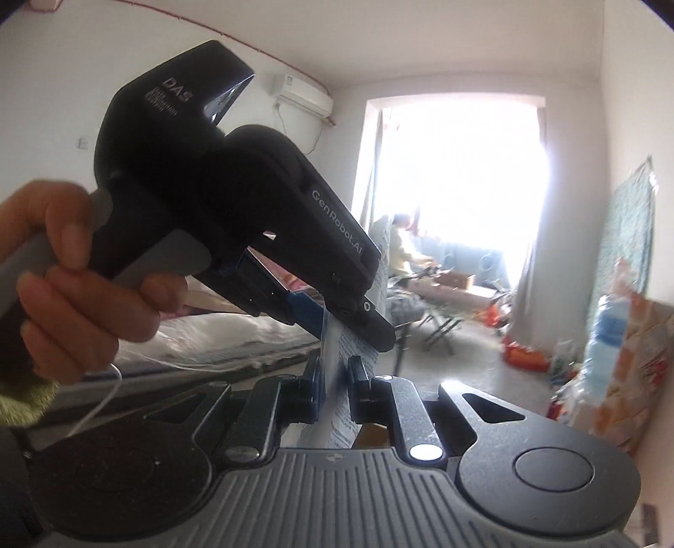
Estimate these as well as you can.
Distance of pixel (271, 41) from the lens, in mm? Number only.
2361
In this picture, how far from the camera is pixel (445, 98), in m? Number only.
2.661
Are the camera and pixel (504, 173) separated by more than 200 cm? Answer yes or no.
yes
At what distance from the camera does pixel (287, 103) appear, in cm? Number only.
295.7
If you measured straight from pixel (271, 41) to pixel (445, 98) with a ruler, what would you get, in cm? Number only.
185.2
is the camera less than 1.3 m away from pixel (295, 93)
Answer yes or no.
no
